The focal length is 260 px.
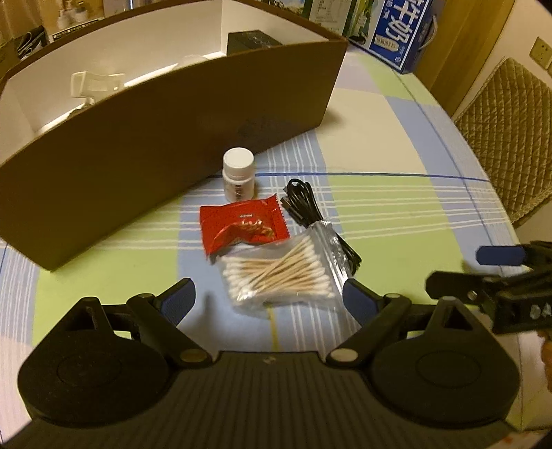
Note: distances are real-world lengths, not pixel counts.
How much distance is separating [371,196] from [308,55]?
0.153 meters

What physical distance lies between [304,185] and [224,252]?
90mm

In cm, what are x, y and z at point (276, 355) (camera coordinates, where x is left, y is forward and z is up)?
(-0.2, 6.1, -3.6)

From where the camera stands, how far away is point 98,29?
0.210 m

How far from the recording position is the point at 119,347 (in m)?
0.056

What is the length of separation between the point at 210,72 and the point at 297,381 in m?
0.171

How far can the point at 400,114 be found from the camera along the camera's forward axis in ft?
1.132

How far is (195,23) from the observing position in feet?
0.983

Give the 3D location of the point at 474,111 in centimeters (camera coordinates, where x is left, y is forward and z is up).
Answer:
(-69.6, 60.6, 36.4)

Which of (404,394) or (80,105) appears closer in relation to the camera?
(404,394)

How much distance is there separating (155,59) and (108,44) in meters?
0.086

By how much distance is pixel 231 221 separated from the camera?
0.623ft

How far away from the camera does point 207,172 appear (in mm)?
232

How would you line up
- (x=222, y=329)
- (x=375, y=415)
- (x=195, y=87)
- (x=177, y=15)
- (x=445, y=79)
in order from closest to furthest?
(x=375, y=415)
(x=195, y=87)
(x=222, y=329)
(x=177, y=15)
(x=445, y=79)

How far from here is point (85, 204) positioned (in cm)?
15.5

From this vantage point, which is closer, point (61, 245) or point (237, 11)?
point (61, 245)

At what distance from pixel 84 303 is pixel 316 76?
0.247 metres

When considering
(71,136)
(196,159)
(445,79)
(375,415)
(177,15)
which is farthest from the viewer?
(445,79)

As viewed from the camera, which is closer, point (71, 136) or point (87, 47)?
point (71, 136)

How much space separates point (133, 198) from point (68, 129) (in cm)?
9.0

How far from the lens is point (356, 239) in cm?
22.7

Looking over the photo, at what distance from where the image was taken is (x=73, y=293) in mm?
167

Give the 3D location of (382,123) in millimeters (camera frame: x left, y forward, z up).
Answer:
(-162, 324, 137)
